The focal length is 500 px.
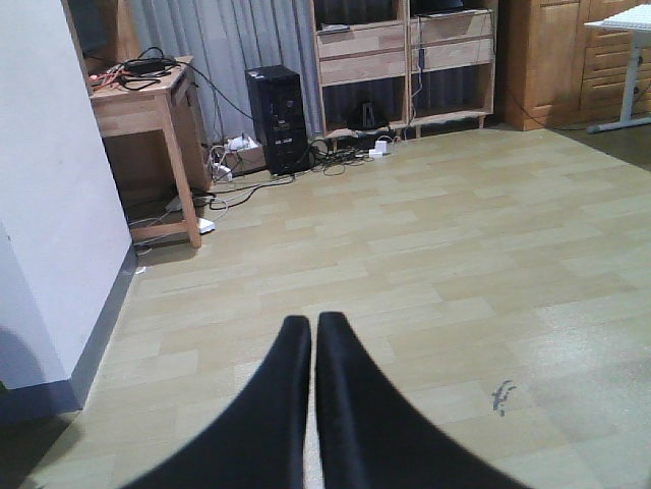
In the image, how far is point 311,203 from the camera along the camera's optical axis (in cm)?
264.9

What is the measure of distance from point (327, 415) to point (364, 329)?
157.6 centimetres

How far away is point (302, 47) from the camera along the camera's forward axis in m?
3.537

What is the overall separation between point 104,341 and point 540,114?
2.950 meters

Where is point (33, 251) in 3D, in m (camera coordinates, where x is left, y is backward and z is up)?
(0.730, -1.324, -0.073)

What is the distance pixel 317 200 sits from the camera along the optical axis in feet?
8.809

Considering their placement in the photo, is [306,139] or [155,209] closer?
[155,209]

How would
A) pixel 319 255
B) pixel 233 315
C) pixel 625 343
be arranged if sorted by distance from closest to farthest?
1. pixel 625 343
2. pixel 233 315
3. pixel 319 255

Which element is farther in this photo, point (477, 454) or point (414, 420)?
point (477, 454)

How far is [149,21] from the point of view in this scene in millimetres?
3341

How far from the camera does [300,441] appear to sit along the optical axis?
0.282 ft

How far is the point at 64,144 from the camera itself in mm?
1634

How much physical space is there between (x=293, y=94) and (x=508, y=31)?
59.93 inches

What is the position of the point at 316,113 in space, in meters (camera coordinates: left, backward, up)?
(-0.026, -3.695, 0.803)

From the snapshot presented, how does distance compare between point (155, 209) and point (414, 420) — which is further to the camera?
point (155, 209)

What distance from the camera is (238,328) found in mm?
1712

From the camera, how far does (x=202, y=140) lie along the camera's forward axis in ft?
9.990

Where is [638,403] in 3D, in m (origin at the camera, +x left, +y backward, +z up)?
(-0.791, -1.233, -0.440)

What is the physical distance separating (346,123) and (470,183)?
3.966ft

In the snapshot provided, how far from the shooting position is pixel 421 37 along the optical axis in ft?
10.460

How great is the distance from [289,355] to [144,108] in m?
2.129

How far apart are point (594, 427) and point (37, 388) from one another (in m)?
1.433

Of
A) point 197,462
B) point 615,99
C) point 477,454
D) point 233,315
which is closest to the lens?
point 197,462
